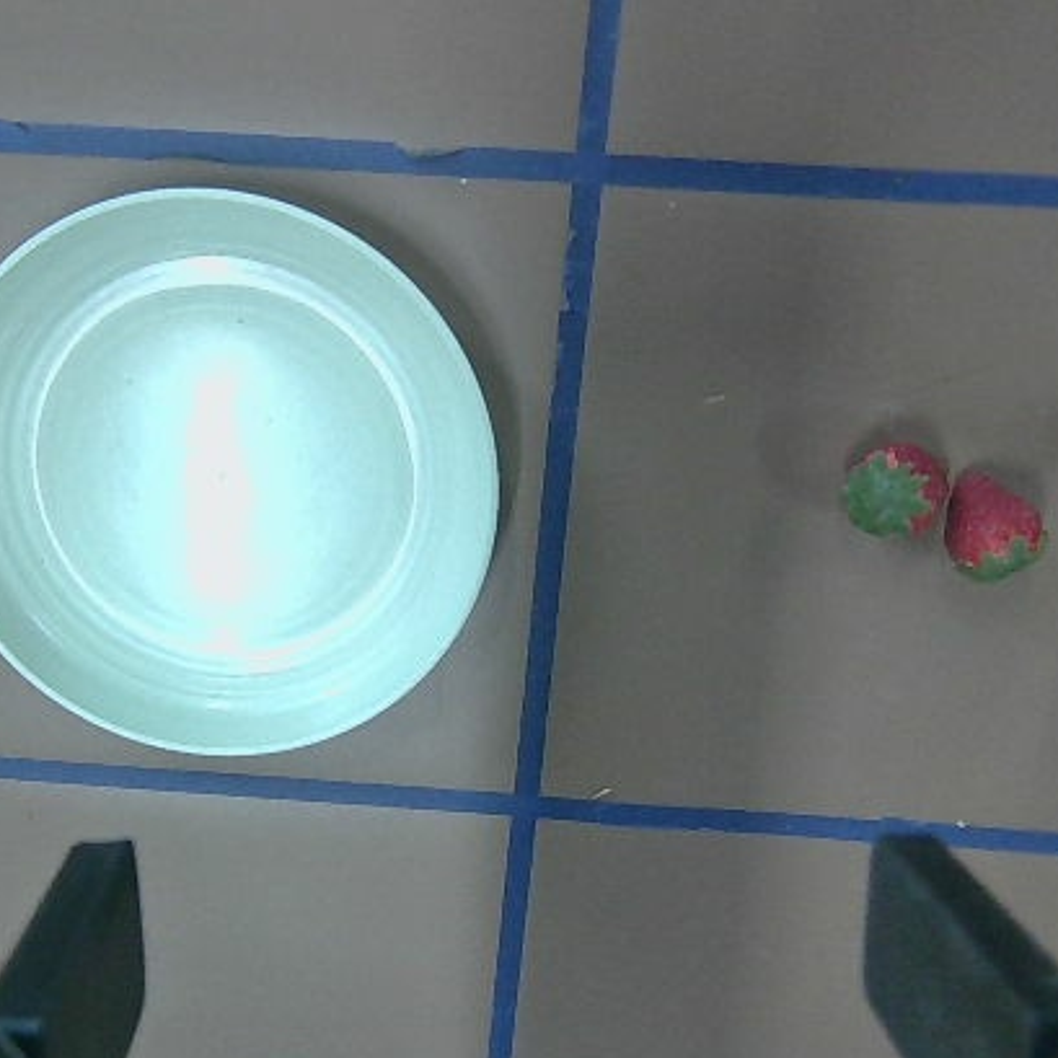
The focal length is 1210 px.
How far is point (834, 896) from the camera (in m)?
0.476
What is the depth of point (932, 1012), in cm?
12.6
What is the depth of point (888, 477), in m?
0.396
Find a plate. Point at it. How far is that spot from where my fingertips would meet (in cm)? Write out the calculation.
Where the fingertips would meet: pixel (501, 861), depth: about 15.9 cm
Plate: pixel (213, 453), depth: about 42.5 cm
Forward = object depth - fingertip depth = 42.5 - 15.9 = 26.6 cm
Right of the fingertips: about -8.2 cm
Down from the fingertips: about -7.9 cm
Total distance = sqrt(forward^2 + right^2 + down^2) = sqrt(26.6^2 + (-8.2)^2 + (-7.9)^2) = 28.9 cm
